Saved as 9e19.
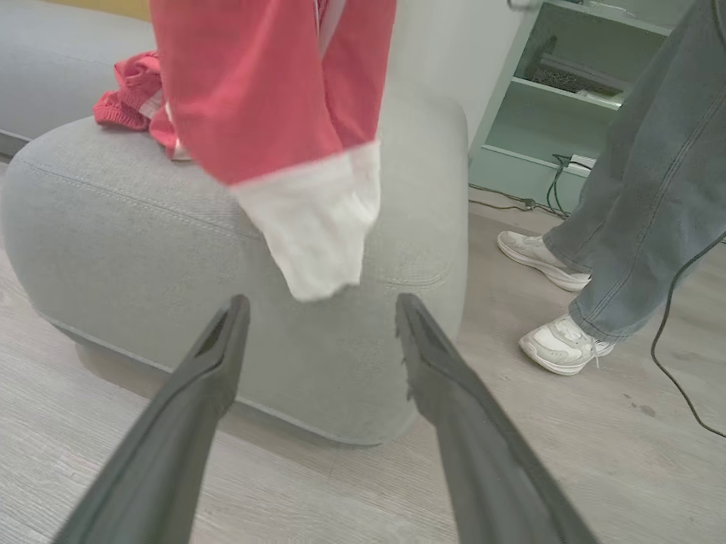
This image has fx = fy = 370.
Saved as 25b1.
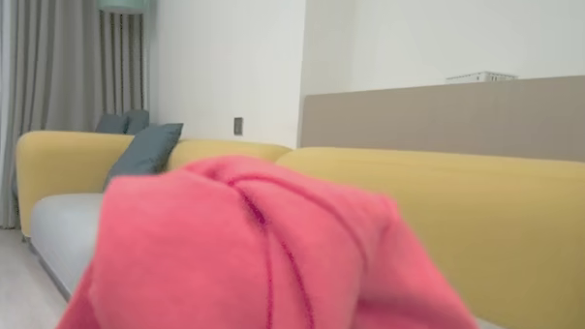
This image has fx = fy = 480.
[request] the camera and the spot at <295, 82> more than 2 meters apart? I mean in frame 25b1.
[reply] Yep.
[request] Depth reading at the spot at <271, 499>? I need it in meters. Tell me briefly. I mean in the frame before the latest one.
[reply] 0.493 meters, roughly.
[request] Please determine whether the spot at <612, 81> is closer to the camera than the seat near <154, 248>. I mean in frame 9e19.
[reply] Nope.
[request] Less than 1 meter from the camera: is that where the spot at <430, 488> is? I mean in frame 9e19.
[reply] Yep.
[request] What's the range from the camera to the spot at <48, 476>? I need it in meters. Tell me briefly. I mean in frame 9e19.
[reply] The spot at <48, 476> sits about 0.432 meters away.
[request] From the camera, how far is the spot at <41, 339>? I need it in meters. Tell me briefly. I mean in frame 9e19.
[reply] 0.575 meters.
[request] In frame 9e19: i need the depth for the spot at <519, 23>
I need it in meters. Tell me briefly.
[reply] I'd say 1.373 meters.
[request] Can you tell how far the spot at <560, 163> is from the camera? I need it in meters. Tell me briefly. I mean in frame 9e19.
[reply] Looks like 1.604 meters.
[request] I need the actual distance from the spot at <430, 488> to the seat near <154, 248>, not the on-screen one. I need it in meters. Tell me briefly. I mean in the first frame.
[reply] Close to 0.512 meters.
